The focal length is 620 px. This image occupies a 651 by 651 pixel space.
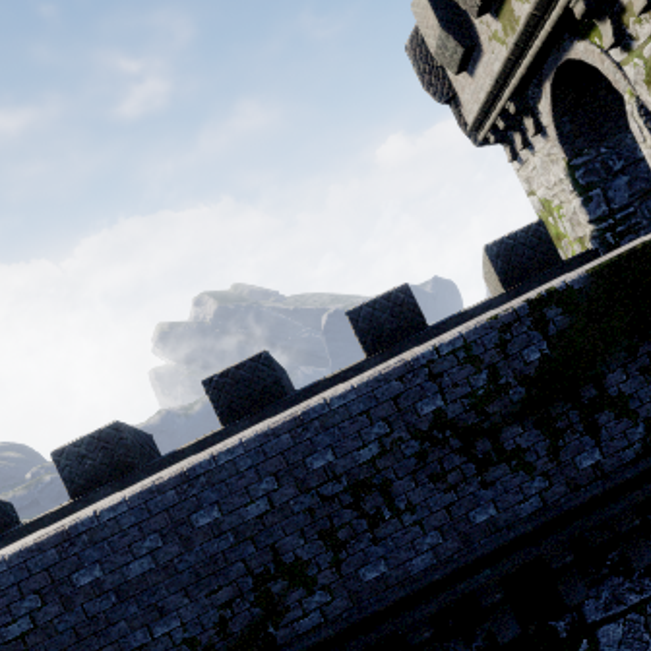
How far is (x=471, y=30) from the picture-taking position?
464 inches

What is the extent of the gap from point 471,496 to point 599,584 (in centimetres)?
227

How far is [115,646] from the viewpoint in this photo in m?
7.94

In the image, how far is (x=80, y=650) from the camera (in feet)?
26.2

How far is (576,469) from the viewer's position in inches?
298

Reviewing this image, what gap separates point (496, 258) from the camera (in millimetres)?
11843

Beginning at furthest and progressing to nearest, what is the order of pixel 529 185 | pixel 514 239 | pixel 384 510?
pixel 529 185 → pixel 514 239 → pixel 384 510

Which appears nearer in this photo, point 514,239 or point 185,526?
point 185,526

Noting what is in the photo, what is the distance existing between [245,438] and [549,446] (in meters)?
3.78

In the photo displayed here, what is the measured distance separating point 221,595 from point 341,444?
2258 millimetres

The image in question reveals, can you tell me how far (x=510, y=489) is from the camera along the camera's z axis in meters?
7.63

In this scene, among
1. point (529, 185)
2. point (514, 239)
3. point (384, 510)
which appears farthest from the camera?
point (529, 185)

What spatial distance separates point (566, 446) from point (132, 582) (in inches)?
216

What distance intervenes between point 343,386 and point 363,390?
35 centimetres

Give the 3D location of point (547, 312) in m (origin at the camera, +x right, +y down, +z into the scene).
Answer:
(2.85, -0.17, 7.60)

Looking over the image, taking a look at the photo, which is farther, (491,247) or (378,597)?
(491,247)

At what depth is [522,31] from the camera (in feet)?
31.6

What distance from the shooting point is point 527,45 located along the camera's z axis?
32.6 ft

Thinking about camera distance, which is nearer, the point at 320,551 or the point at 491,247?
the point at 320,551

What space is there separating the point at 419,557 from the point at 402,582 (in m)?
0.36

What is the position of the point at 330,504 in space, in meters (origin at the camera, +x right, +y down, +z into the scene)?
(0.11, 2.17, 7.78)

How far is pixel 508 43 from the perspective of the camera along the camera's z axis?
410 inches

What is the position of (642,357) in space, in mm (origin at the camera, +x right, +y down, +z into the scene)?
(4081, 410, 7513)
